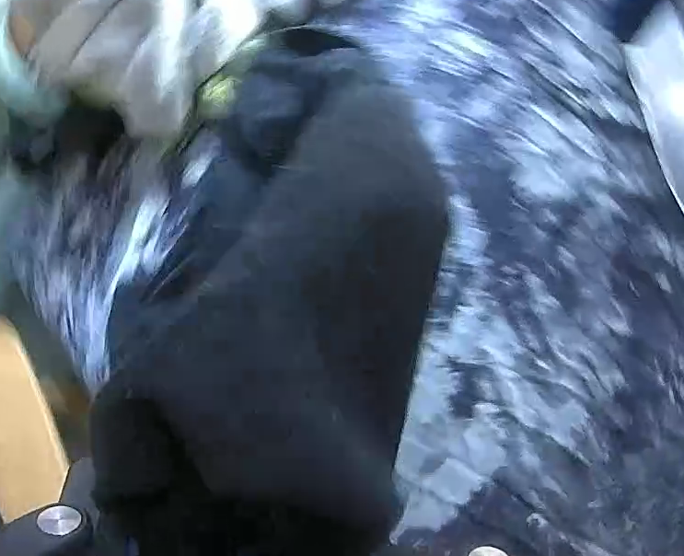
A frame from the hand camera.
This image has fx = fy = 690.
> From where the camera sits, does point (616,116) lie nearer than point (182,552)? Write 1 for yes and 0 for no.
0
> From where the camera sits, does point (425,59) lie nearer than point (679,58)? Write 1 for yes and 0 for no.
0
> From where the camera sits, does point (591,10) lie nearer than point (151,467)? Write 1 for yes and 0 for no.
0
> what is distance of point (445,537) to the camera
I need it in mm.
245 mm
